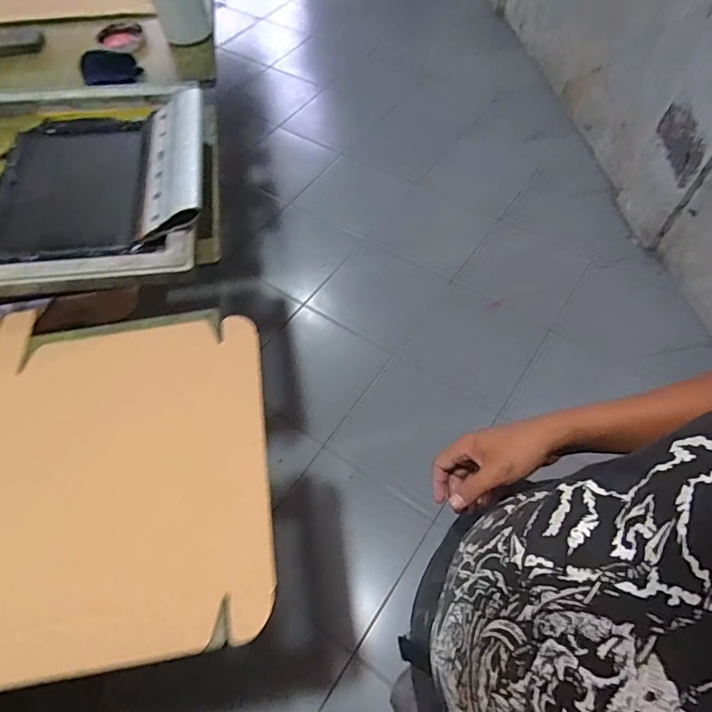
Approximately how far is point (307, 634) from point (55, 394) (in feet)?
3.164

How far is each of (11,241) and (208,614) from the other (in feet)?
2.003

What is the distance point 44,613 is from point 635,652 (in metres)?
0.530

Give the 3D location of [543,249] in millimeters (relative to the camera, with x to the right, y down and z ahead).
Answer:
(722, -410, 1854)

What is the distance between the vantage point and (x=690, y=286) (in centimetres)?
165.9

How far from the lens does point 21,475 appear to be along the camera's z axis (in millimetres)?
575

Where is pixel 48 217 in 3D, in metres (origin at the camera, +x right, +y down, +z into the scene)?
(-0.476, -0.215, 0.745)

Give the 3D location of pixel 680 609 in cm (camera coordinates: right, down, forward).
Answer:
(14.5, 11.3, 21.4)

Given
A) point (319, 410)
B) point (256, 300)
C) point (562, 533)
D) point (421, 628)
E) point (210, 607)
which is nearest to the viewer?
point (562, 533)

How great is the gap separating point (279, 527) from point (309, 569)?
0.475 ft

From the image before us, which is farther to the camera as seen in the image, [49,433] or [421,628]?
[49,433]

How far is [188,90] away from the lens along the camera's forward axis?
0.827 meters

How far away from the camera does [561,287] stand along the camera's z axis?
1.813 m

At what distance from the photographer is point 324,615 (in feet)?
4.262

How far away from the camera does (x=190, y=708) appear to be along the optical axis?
1070mm

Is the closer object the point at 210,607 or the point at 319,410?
the point at 210,607

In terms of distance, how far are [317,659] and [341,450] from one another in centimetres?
55.5

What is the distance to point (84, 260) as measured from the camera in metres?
0.662

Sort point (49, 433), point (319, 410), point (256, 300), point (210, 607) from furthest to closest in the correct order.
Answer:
point (256, 300) → point (319, 410) → point (49, 433) → point (210, 607)

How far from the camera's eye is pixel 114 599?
1.606 feet

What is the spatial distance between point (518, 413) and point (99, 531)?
4.465 ft

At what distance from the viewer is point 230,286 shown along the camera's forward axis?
1.737 m

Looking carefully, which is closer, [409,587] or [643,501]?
[643,501]
